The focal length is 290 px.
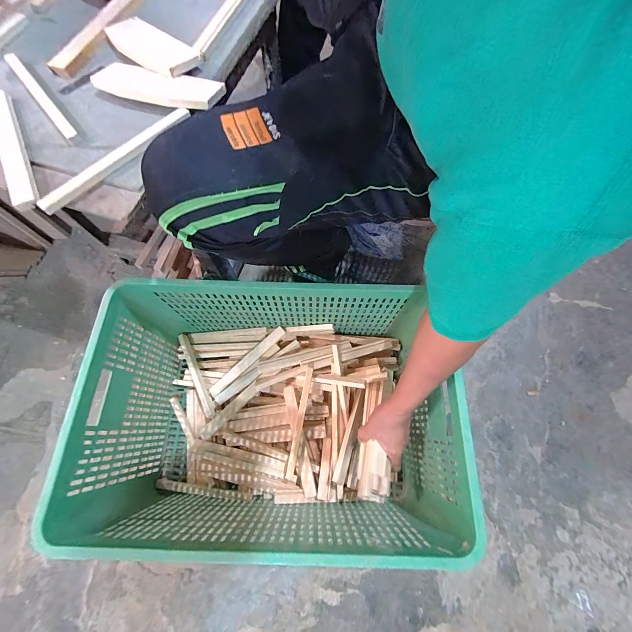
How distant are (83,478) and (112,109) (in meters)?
0.563

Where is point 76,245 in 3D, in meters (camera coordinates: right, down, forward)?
(-0.736, -0.216, 0.886)

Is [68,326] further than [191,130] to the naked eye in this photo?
Yes

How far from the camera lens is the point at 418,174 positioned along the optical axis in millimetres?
358

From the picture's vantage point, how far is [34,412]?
29.05 inches

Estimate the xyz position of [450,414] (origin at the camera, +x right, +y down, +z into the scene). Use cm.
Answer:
(21.7, 15.8, 46.3)

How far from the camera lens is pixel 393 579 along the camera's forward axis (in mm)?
618

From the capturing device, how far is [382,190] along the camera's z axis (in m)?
0.366

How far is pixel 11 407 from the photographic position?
2.428 ft

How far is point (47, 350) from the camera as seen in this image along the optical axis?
0.787 m

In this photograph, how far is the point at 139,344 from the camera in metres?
0.592

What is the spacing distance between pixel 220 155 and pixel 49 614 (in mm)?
956

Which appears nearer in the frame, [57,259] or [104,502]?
[104,502]

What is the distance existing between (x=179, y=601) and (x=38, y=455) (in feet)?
1.583

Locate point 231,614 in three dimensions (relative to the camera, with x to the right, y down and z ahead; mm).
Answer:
(-174, 612, 590)

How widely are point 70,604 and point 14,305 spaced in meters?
0.770

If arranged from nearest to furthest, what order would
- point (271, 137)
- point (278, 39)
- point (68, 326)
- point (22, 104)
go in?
point (271, 137)
point (22, 104)
point (278, 39)
point (68, 326)

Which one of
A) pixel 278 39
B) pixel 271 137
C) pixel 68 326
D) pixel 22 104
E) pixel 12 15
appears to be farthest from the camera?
pixel 68 326

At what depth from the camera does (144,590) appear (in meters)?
0.600

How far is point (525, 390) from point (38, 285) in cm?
141.0

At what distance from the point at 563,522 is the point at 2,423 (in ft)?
4.465

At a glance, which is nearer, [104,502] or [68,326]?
[104,502]

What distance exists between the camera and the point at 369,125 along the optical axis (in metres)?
0.330
